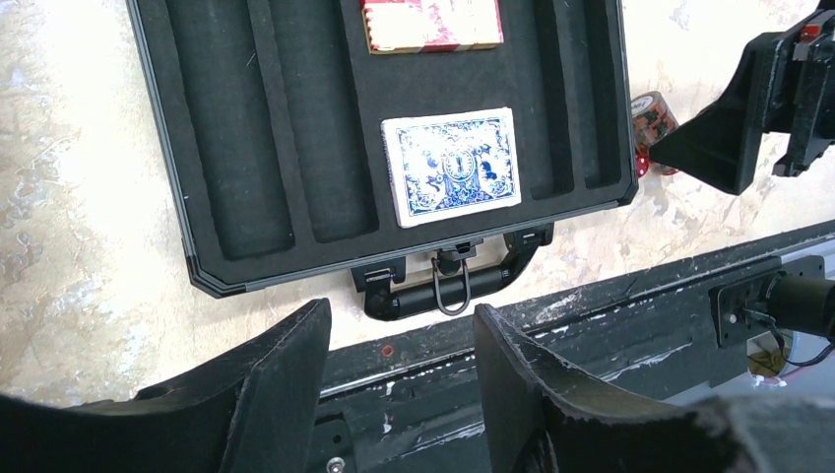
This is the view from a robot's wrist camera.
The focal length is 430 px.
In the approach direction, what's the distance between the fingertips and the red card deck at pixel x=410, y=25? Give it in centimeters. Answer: 18.7 centimeters
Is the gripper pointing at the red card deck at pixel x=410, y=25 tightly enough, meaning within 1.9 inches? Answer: yes
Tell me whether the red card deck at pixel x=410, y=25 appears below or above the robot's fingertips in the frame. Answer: above
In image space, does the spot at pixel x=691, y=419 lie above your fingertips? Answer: no
